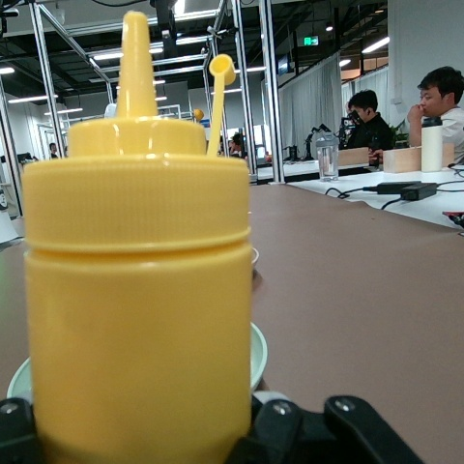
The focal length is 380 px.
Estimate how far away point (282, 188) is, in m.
1.49
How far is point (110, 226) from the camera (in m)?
0.08
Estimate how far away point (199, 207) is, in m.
0.09
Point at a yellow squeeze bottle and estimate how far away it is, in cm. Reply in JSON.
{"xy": [139, 271], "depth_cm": 8.0}
